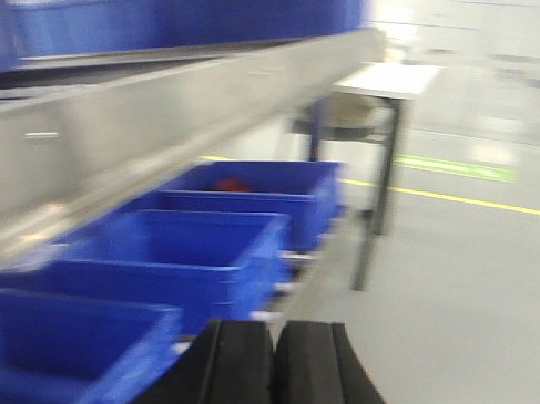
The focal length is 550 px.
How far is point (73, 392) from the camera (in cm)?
100.7
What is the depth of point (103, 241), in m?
1.356
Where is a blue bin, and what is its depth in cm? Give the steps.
Pixel: (287, 185)
Edge pixels: (135, 206), (338, 206)
Span in pixels = 338 - 135 = 203 px
Actual span: about 60.9 cm
Distance = focal length * actual span / span in pixels = 550 * 60.9 / 203 = 165.0 cm
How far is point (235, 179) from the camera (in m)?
1.832
